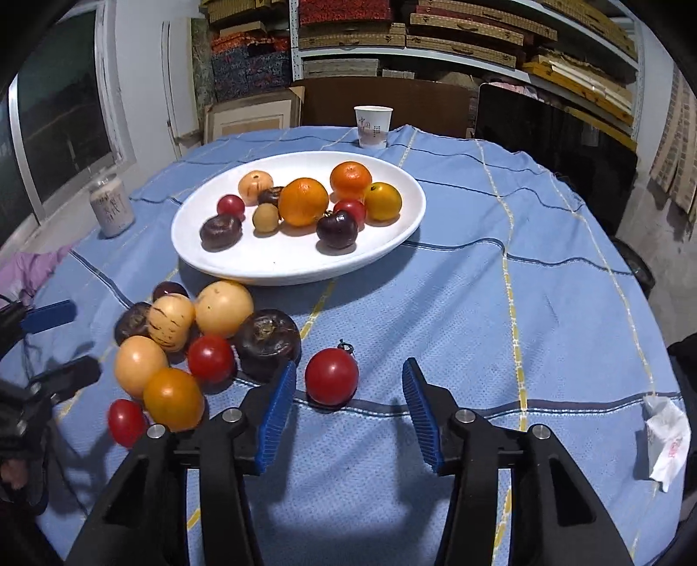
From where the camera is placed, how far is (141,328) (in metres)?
0.154

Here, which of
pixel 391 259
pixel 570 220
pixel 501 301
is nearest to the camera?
pixel 501 301

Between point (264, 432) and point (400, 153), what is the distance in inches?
19.28

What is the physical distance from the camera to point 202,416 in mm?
132

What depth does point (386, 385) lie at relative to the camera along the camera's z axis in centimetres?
14.9

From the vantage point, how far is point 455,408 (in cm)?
8.1

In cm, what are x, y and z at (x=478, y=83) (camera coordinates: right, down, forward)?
(62.3, -104.1, 88.5)

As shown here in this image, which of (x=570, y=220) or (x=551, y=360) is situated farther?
(x=570, y=220)

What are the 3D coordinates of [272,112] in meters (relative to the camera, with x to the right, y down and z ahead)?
(-0.407, -0.963, 1.121)

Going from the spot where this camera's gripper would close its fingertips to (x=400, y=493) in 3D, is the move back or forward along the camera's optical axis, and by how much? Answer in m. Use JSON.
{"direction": "back", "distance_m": 0.025}

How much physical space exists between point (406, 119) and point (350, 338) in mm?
1274

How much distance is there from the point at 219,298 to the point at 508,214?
0.300 metres

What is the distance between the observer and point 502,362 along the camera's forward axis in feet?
0.506

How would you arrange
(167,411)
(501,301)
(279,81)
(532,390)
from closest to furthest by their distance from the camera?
(167,411)
(532,390)
(501,301)
(279,81)

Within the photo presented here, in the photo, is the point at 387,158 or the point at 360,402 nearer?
the point at 360,402

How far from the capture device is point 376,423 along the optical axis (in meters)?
0.133

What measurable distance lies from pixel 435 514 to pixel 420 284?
0.529 ft

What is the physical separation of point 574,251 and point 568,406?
201 mm

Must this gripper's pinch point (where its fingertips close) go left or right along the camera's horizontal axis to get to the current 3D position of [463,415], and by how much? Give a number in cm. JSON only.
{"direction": "right", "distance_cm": 3.5}

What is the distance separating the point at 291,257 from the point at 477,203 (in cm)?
24.5

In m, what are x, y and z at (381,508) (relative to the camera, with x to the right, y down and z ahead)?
(0.015, 0.102, 0.099)

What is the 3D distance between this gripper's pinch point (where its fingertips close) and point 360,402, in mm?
25

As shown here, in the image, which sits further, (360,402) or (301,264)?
(301,264)

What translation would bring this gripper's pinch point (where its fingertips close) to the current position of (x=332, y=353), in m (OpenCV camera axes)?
(-0.011, -0.007, 0.010)

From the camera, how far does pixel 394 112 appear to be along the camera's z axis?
105.1cm

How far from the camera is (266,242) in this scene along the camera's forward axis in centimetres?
23.5

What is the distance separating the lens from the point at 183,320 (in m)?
0.149
